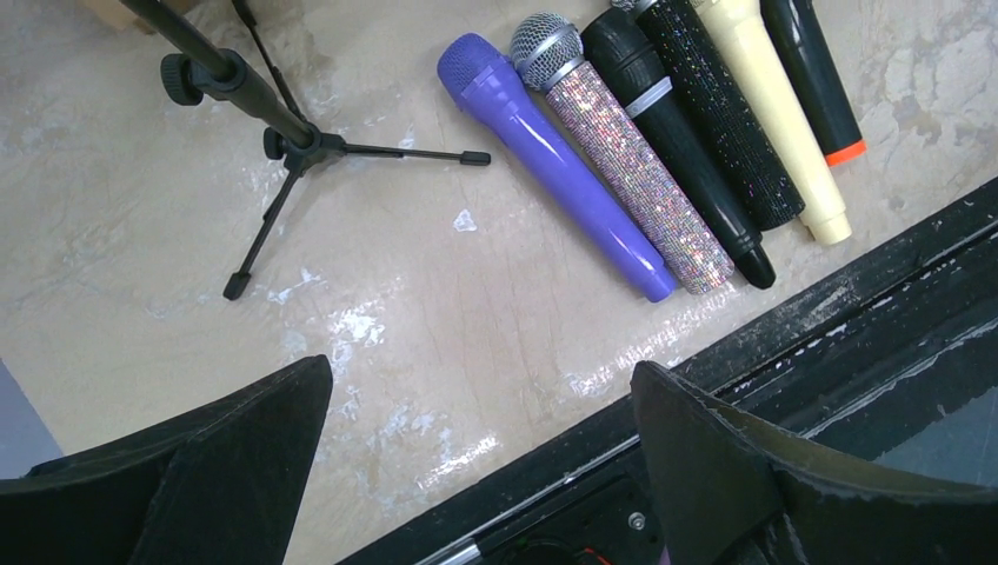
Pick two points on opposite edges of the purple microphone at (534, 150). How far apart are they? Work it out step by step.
Physical span ~ 22.9 cm
Edge pixels: (452, 44), (652, 300)
Span in the image = sqrt((652 - 452)**2 + (300 - 44)**2) = 325 px
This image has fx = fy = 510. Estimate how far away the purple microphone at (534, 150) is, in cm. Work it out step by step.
Depth = focal length * physical span / span in the image = 510 * 22.9 / 325 = 35.9 cm
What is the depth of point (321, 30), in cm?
36.9
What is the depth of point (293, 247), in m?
0.374
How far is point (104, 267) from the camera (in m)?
0.362
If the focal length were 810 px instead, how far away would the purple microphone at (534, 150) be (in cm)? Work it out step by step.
Depth = focal length * physical span / span in the image = 810 * 22.9 / 325 = 57.1 cm
